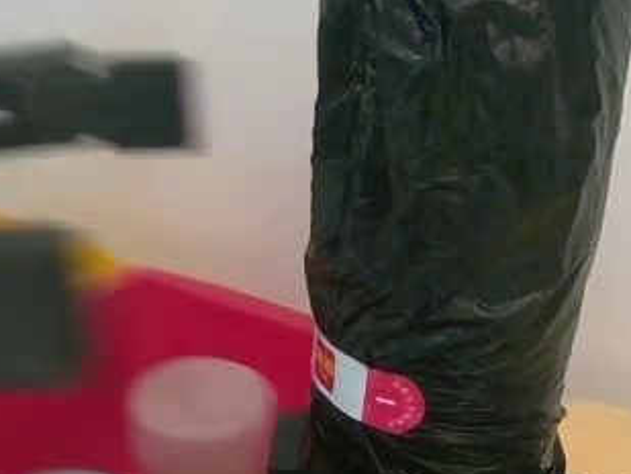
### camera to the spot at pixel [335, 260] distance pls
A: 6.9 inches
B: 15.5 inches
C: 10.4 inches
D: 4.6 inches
D

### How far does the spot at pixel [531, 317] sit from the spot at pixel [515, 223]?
0.6 inches

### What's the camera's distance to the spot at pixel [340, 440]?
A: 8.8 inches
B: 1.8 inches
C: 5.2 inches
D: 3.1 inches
C

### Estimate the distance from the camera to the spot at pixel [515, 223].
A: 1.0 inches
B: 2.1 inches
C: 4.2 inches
C

